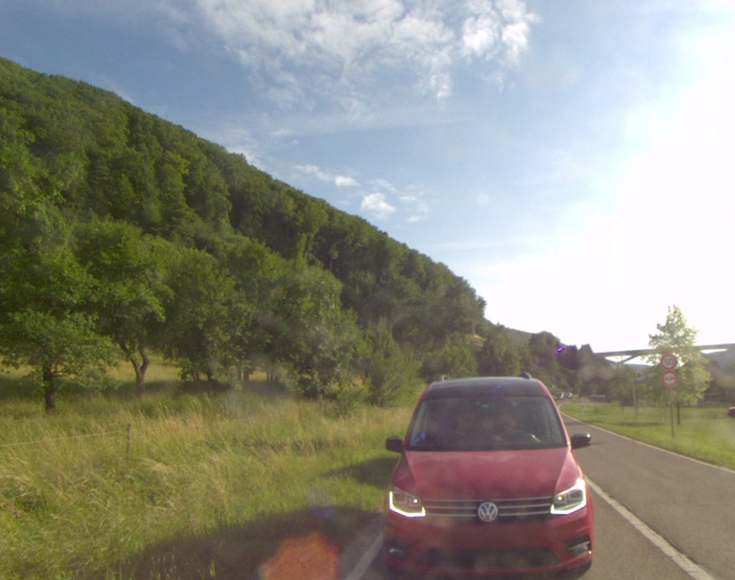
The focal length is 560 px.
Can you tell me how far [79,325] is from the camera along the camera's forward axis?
21036 mm

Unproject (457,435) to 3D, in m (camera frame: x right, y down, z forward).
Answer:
(0.99, 1.54, 5.86)

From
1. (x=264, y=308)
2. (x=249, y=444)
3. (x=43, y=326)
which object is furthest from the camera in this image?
(x=264, y=308)

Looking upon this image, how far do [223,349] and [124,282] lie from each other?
4.78m

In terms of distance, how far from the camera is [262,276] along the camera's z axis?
29989 mm

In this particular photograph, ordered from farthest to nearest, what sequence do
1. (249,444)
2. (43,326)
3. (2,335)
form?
(2,335) > (43,326) > (249,444)

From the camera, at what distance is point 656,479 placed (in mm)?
9634

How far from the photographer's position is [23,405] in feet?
72.0

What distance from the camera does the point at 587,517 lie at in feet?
13.3

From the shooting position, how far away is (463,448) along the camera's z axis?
582cm

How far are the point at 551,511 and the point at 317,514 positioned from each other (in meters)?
4.32

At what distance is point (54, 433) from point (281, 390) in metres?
16.2

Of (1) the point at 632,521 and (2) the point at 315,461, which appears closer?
(1) the point at 632,521

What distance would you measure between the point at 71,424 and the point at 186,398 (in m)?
8.04

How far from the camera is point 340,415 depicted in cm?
2526

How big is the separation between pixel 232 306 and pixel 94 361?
29.7ft

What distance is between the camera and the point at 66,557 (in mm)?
5380

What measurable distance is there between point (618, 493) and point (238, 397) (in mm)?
20357

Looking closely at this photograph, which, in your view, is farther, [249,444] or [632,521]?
[249,444]

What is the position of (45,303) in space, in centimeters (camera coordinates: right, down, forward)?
(-994, 69, 2045)

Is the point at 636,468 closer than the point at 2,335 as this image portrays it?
Yes

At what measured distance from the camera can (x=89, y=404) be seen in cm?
2287

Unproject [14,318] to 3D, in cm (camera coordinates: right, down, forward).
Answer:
(-998, 104, 1880)
